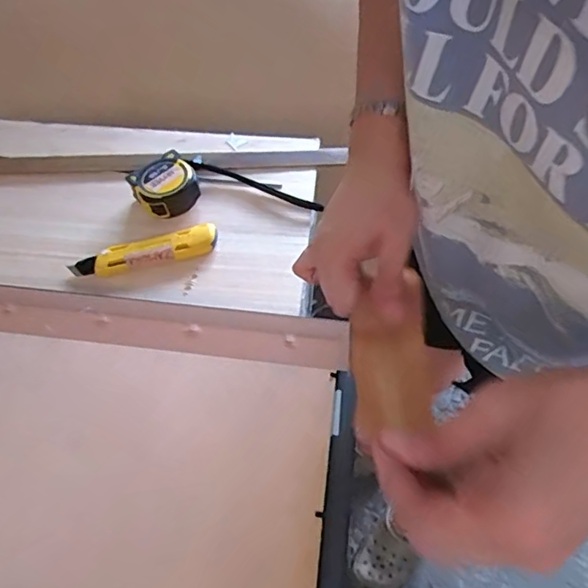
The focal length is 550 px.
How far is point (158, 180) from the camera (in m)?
0.593
